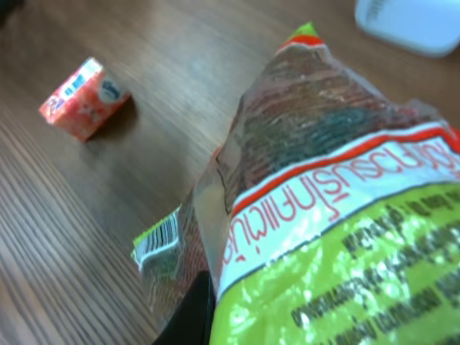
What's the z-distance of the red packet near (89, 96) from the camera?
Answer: 297 millimeters.
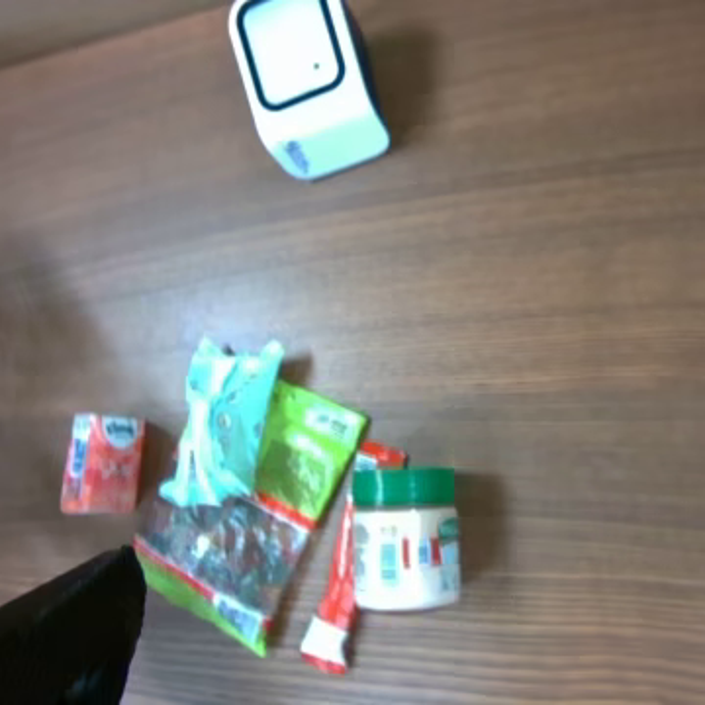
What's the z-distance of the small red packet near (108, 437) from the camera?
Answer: 480 millimeters.
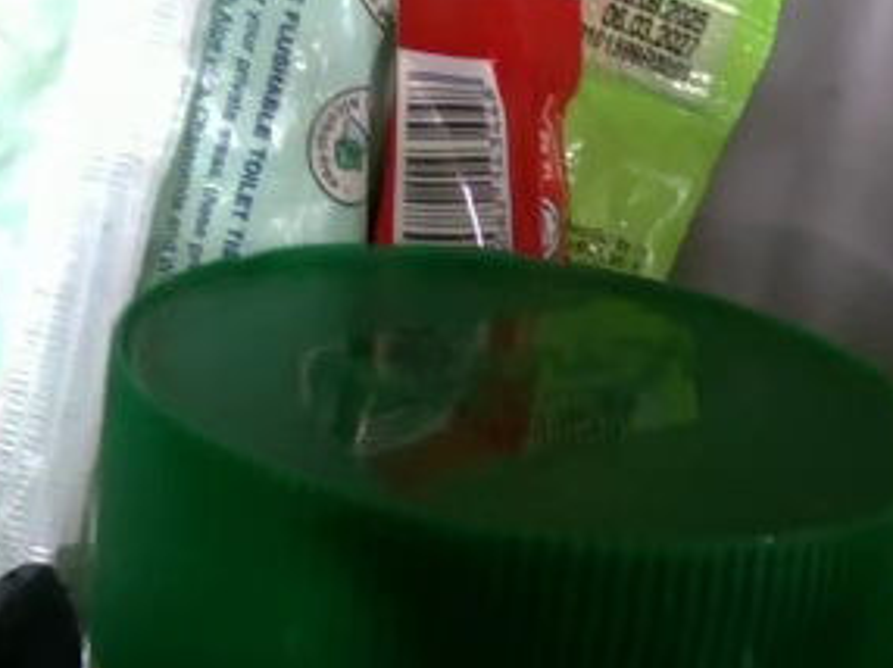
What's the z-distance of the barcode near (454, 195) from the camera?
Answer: 115 millimeters.
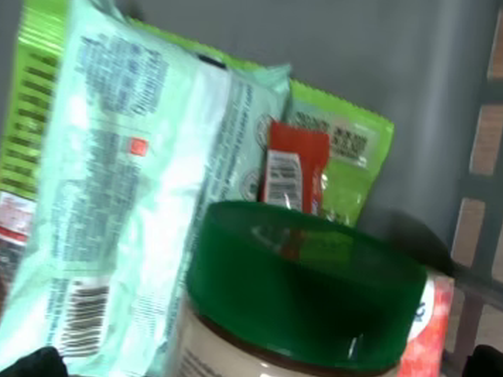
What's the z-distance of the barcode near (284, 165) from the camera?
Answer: 168 millimeters.
